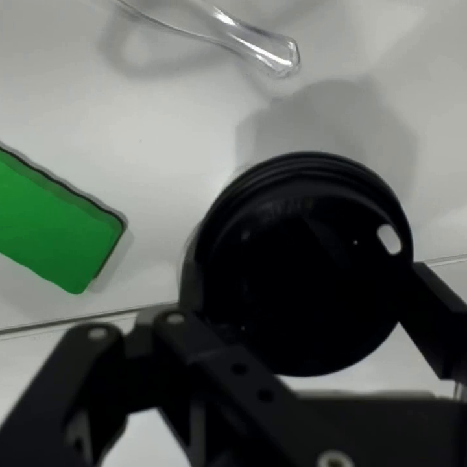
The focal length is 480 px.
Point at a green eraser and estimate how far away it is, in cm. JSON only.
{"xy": [29, 213], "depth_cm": 28.4}
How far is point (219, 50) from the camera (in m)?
0.26
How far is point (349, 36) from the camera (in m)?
0.25
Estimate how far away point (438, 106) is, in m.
0.26
